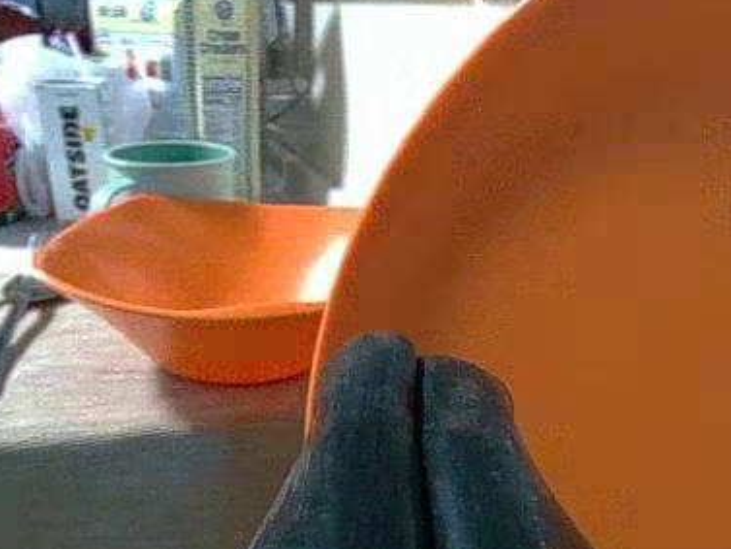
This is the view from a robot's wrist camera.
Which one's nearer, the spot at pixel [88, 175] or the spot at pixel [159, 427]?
Of the spot at pixel [88, 175] and the spot at pixel [159, 427], the shallower in depth is the spot at pixel [159, 427].
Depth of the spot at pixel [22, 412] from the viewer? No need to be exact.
The distance from the camera to the spot at pixel [22, 412] is 297 millimeters.
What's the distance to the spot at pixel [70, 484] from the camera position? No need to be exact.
Relative to the camera, the spot at pixel [70, 484] sits at a depth of 275 millimeters.
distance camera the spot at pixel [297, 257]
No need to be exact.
The spot at pixel [297, 257] sits 436 millimeters from the camera.
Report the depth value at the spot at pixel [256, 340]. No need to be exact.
As far as I can tell, the spot at pixel [256, 340] is 302 millimeters from the camera.
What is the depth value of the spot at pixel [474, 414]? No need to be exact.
In this image, the depth of the spot at pixel [474, 414] is roughly 77 millimeters.
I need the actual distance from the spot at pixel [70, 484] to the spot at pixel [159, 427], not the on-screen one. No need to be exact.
The estimated distance from the spot at pixel [159, 427] to the spot at pixel [70, 484] is 38 millimeters.
